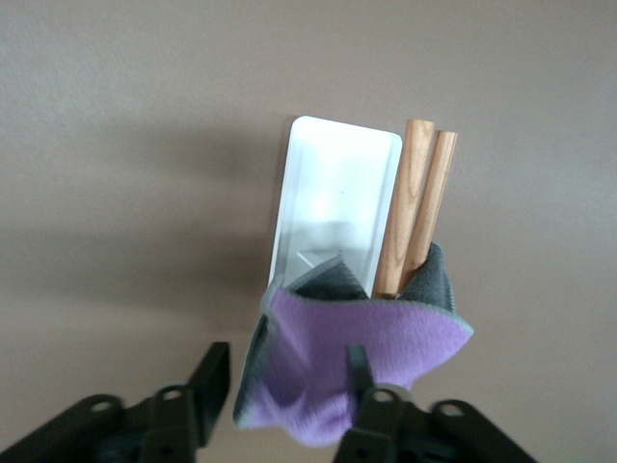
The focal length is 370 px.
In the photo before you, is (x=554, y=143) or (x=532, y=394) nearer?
(x=554, y=143)

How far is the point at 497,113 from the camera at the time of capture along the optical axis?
0.385 m

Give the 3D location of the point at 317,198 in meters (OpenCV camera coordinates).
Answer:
(0.005, -0.033, 0.335)

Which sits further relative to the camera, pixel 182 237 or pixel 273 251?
pixel 273 251

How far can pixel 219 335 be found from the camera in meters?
0.341

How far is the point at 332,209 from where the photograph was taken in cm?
34.4

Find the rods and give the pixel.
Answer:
(419, 203)

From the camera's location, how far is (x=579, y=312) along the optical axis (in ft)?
1.704

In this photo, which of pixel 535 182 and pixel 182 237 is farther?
pixel 535 182

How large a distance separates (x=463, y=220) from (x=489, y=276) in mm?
87

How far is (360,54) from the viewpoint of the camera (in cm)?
31.9

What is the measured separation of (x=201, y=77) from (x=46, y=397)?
286mm

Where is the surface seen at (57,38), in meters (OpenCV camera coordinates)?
(-0.168, -0.131, 0.245)

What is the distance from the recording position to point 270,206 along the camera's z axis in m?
0.327

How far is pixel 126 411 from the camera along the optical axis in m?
0.113

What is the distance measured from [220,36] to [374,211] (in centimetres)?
19.7

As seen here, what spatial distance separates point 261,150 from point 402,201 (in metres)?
0.142

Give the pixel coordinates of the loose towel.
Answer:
(369, 346)

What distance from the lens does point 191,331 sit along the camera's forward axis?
13.02 inches
